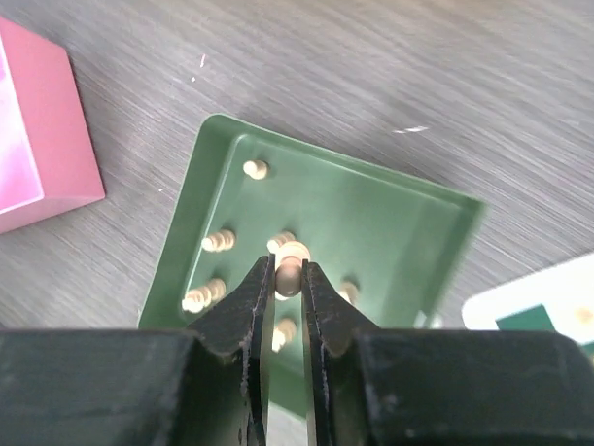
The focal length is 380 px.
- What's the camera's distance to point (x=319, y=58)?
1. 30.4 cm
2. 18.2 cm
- 1. 30.4 cm
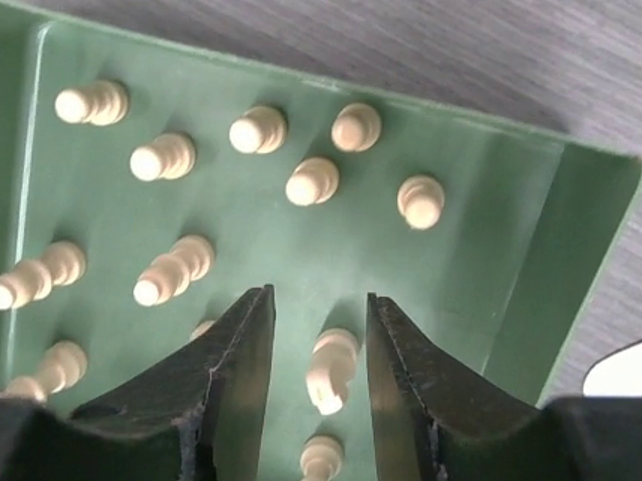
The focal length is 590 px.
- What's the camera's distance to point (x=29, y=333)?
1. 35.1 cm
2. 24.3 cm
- 2. 24.3 cm
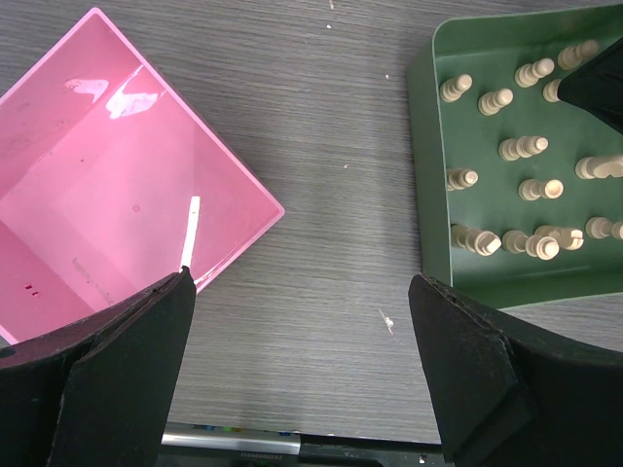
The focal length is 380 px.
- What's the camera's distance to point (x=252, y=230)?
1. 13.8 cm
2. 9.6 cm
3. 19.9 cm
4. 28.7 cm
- 4. 28.7 cm
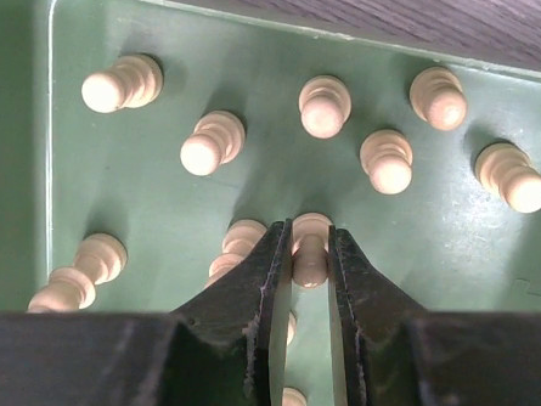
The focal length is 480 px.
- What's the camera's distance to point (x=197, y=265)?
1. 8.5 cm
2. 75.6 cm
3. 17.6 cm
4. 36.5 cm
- 3. 17.6 cm
